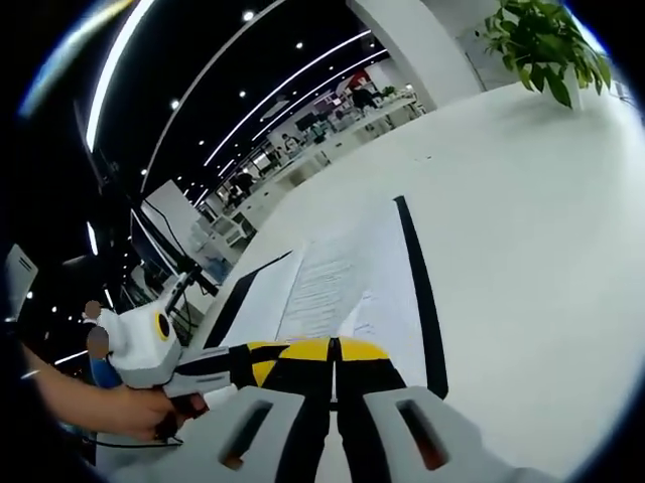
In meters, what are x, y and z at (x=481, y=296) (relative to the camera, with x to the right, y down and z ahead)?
(0.129, 0.043, 0.146)

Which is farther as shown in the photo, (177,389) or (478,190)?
(478,190)

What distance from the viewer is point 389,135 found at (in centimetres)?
80.6

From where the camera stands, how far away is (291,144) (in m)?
5.599

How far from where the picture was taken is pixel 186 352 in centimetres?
17.7

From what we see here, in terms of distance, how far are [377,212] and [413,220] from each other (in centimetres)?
8.0

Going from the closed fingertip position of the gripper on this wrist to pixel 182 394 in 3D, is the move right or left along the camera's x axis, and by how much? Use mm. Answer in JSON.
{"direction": "left", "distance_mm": 134}

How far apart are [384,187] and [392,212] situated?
0.425ft

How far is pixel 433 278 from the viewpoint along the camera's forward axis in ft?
0.639

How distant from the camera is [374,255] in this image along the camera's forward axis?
0.880 feet

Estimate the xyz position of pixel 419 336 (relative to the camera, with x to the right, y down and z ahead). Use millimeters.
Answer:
(73, 74, 153)

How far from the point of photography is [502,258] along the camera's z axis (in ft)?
0.503

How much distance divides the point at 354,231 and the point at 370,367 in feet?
0.914

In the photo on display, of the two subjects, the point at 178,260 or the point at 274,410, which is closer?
the point at 274,410

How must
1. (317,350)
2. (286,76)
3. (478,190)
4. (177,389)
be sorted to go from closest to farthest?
(317,350)
(177,389)
(478,190)
(286,76)

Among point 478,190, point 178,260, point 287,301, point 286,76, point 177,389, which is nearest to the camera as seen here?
point 177,389

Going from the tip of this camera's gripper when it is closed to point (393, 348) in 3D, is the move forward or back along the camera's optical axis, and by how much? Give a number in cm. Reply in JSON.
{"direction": "forward", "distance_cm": 3.0}

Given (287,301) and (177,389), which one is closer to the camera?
(177,389)

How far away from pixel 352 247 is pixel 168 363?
0.279m

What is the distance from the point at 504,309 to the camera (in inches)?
4.82

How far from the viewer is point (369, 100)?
3.418m

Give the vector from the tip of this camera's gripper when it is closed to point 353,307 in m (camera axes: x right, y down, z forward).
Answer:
(0.020, 0.004, 0.096)

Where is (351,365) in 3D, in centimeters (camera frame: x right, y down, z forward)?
(0.8, 4.9, 7.8)

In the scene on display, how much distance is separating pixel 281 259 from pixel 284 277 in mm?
88

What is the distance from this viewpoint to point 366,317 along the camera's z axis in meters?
0.200

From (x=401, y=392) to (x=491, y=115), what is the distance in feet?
2.236

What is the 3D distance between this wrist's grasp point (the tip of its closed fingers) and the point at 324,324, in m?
0.107
